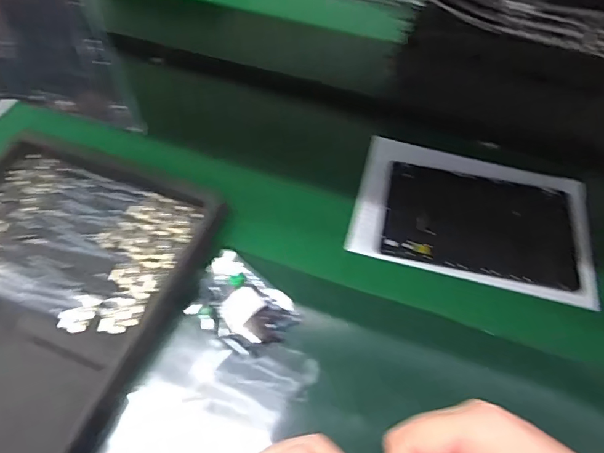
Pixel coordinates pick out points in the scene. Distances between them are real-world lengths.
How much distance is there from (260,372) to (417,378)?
6.11 inches

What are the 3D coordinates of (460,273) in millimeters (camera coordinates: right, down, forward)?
(182, 54, 512)

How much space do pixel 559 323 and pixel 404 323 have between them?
0.539 feet

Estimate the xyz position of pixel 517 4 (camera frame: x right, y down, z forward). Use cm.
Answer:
(34.1, -35.1, 70.8)

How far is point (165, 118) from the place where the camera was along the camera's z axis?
2.579 feet

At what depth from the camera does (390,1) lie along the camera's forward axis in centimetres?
86.4

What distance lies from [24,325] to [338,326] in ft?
1.057

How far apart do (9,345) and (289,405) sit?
11.30 inches

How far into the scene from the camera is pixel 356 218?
561mm

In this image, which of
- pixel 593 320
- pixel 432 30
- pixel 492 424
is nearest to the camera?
pixel 492 424

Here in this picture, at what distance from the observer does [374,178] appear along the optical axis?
59.7cm

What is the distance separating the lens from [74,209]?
0.538 metres

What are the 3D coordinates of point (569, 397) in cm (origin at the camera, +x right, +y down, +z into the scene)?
(25.9, 16.6, 43.4)

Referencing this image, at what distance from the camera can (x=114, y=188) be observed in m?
0.554

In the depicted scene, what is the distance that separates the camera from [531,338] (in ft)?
1.522

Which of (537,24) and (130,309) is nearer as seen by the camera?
(130,309)

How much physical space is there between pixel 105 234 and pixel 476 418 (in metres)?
0.446

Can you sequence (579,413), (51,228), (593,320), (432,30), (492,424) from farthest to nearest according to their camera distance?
(432,30)
(51,228)
(593,320)
(579,413)
(492,424)

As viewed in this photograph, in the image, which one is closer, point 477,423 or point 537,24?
point 477,423

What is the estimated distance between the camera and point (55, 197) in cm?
54.8

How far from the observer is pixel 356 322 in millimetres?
463

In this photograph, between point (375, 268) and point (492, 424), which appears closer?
point (492, 424)

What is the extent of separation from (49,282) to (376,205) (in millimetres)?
389
